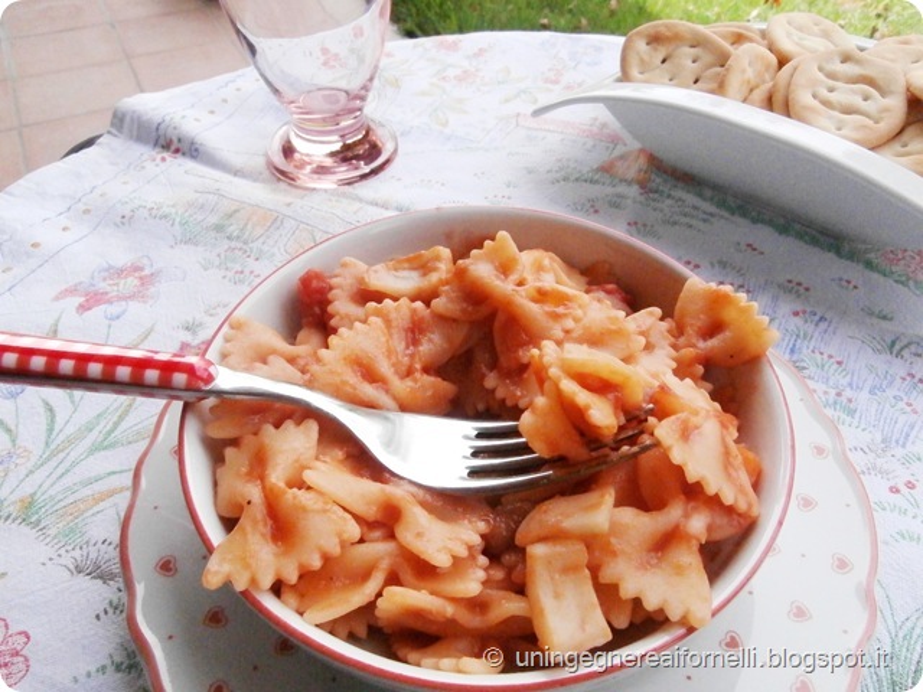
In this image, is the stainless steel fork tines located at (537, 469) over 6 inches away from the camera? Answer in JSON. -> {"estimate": true}
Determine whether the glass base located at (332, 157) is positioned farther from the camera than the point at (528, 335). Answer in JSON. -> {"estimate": true}
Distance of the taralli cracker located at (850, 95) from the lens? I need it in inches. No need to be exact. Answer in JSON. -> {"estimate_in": 19}
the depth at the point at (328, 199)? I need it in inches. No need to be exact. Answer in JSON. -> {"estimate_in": 20}
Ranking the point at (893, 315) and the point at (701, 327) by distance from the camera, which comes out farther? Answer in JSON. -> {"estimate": "point at (893, 315)"}
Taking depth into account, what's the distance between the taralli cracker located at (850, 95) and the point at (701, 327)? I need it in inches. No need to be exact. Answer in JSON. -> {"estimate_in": 6}
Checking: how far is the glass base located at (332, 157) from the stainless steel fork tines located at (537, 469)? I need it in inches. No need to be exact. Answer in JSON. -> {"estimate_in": 8}
